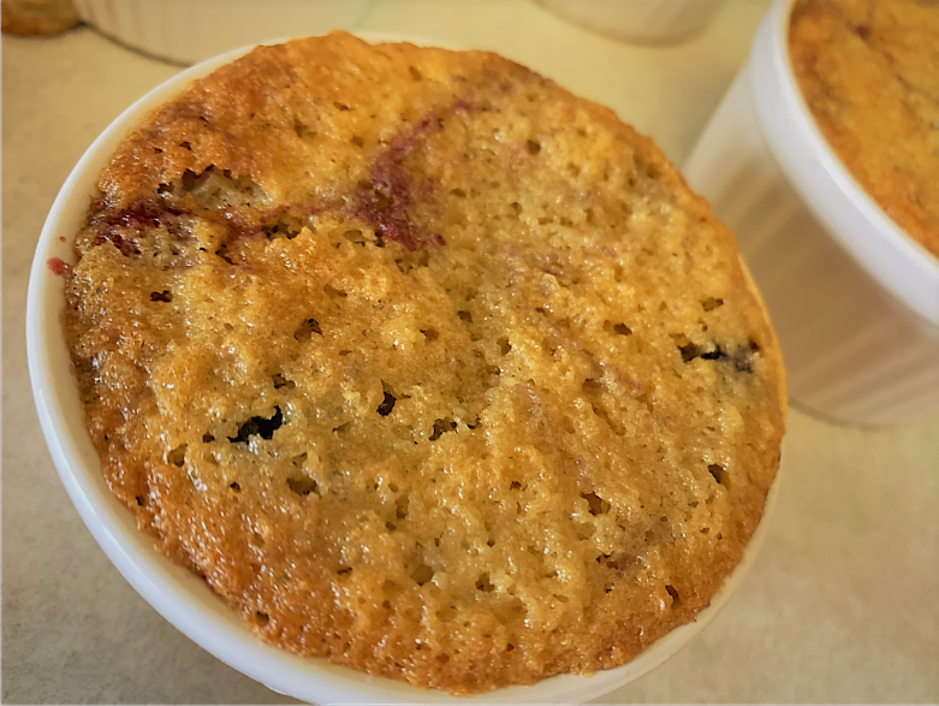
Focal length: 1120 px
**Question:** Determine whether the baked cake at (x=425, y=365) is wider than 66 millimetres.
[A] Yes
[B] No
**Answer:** A

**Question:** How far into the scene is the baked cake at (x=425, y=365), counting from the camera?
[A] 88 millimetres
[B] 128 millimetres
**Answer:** B

